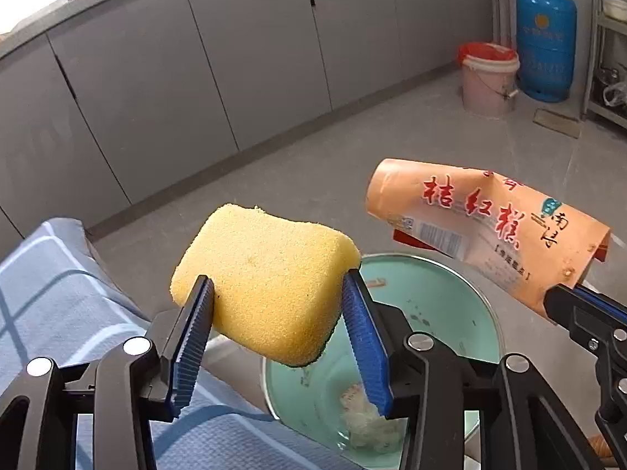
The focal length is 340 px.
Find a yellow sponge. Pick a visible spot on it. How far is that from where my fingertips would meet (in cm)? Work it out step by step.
Where the fingertips would meet: pixel (273, 284), depth ≈ 13.1 cm
Yellow sponge: pixel (277, 272), depth ≈ 11.5 cm
Forward = object depth − fingertip depth = 11.5 − 13.1 = -1.6 cm
Right of the fingertips ≈ 0.1 cm
Down from the fingertips ≈ -0.8 cm
Total distance = √(forward² + right² + down²) = √((-1.6)² + 0.1² + (-0.8)²) = 1.8 cm
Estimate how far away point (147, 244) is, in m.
1.061
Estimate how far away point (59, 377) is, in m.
0.064
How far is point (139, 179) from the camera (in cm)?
108.6
